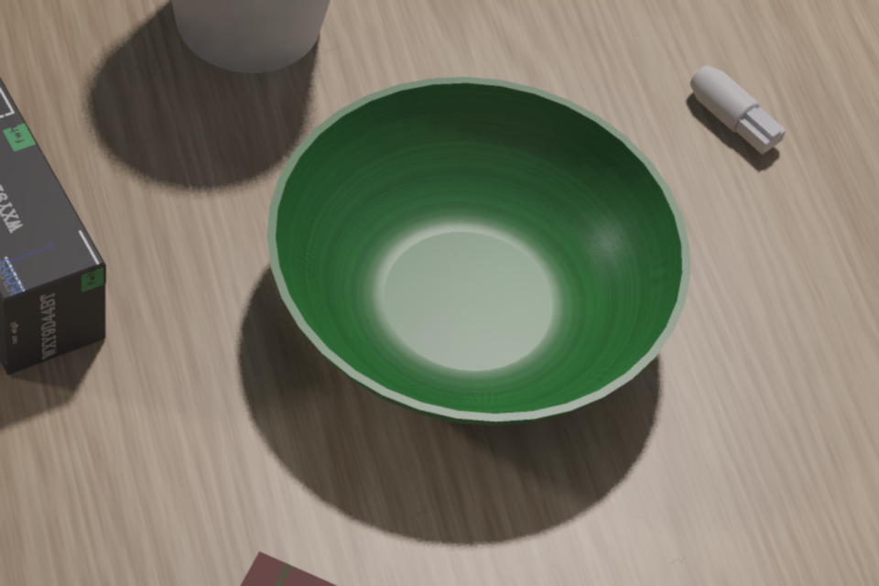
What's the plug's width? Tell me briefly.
About 15 mm.
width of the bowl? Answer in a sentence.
My estimate is 150 mm.
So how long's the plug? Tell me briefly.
Roughly 43 mm.
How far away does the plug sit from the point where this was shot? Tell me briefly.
977 mm.
